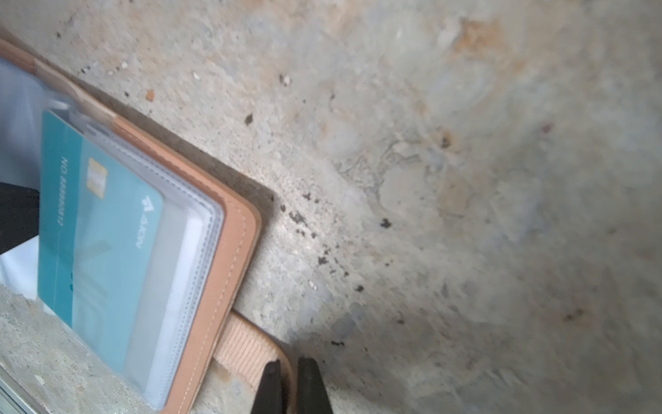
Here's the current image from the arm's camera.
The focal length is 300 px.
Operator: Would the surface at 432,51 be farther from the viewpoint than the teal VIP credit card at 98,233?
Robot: no
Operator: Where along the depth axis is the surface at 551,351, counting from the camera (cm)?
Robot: Around 7.8 centimeters.
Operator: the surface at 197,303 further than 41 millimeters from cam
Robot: yes
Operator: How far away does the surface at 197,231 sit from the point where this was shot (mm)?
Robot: Depth: 90 millimeters.
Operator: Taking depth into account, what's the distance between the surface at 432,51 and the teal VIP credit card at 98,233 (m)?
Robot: Somewhere around 0.120 meters.
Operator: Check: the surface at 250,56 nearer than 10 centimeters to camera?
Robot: yes
